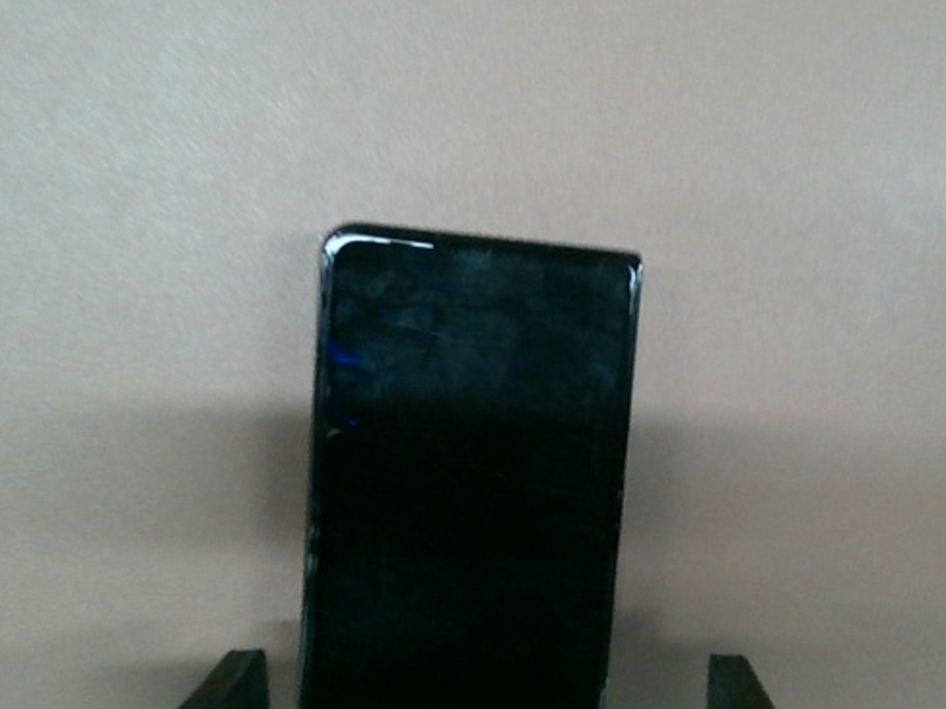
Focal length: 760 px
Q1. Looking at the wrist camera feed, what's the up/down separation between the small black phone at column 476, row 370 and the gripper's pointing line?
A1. up by 6.8 cm

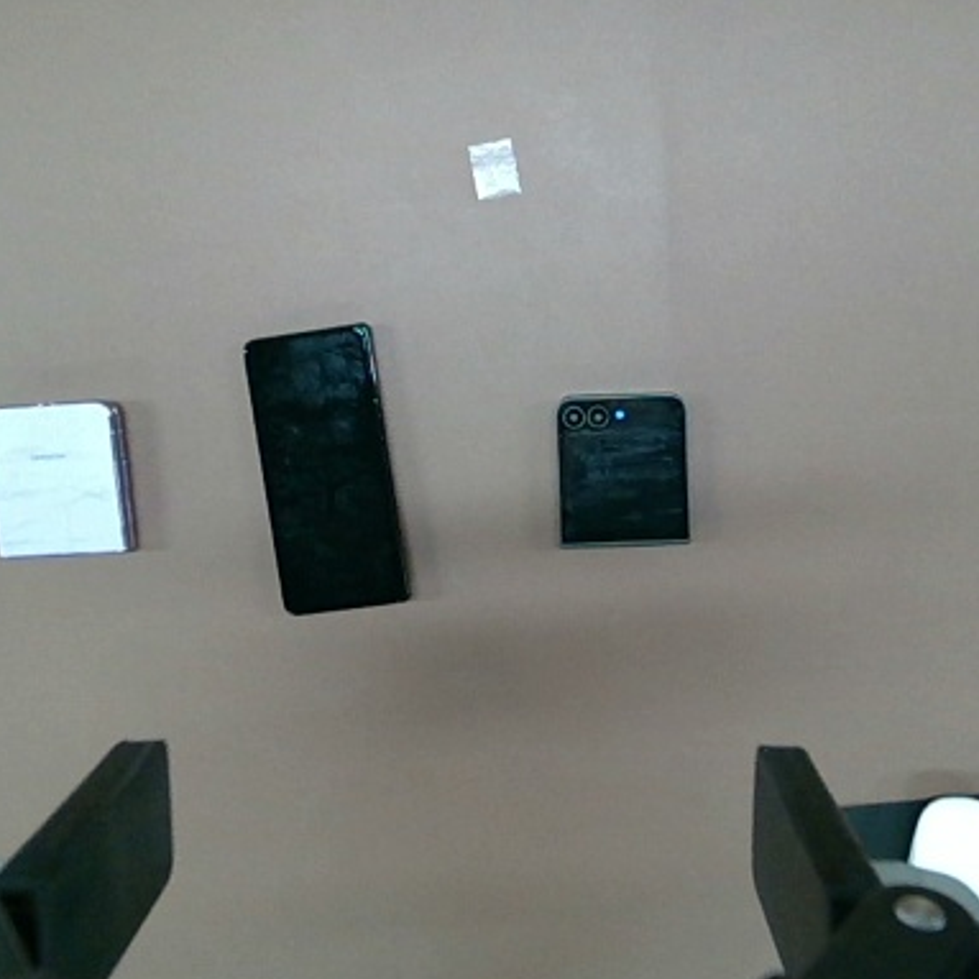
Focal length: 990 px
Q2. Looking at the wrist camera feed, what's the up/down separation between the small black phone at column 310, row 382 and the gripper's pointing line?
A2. up by 3.5 cm

